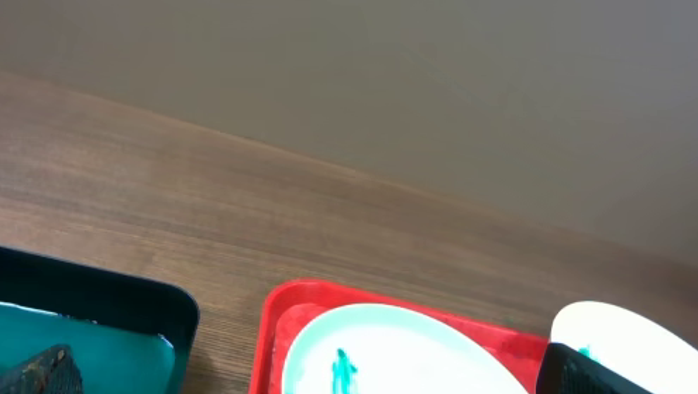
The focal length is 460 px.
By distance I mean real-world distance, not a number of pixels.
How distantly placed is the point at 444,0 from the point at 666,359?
42.1cm

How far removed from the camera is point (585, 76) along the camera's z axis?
58.6 centimetres

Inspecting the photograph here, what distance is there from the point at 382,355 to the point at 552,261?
33.6 centimetres

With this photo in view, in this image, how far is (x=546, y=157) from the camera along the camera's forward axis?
64.1 centimetres

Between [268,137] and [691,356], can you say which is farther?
[268,137]

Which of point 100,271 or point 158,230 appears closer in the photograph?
point 100,271

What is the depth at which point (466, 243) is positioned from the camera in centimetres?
55.2

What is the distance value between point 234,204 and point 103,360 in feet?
0.733

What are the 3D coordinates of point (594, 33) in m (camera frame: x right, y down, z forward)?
(0.285, -0.191, 0.559)

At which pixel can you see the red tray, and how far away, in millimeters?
(281, 304), 344 millimeters

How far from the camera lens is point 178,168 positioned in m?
0.479

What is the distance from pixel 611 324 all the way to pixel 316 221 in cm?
29.5

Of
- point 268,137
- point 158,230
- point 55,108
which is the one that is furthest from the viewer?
point 268,137

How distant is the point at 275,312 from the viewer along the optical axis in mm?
335

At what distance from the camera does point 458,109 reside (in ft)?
1.966

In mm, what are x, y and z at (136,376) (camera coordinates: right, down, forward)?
(-126, 106, 257)

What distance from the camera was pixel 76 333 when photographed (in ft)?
0.873

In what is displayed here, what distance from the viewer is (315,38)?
543 millimetres
